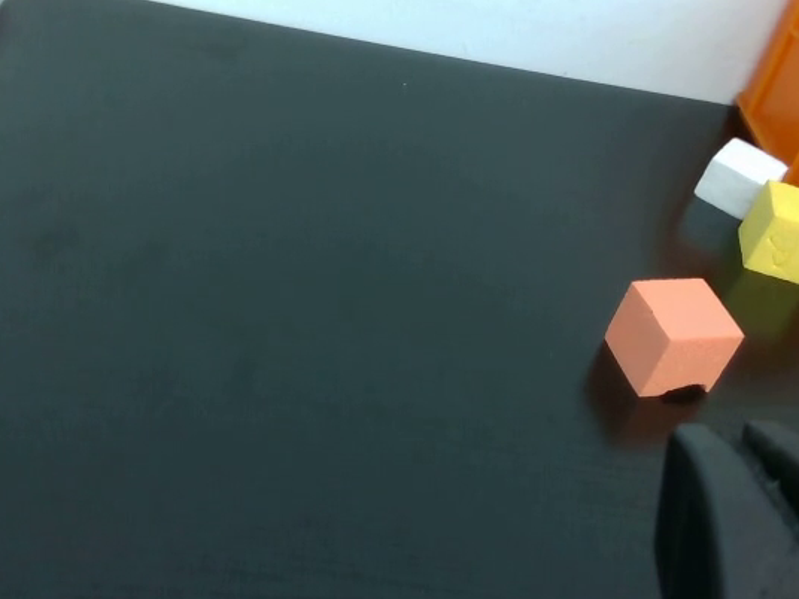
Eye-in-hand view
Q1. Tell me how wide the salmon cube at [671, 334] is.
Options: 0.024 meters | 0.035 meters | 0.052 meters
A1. 0.052 meters

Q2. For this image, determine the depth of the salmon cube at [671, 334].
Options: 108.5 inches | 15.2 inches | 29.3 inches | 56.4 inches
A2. 15.2 inches

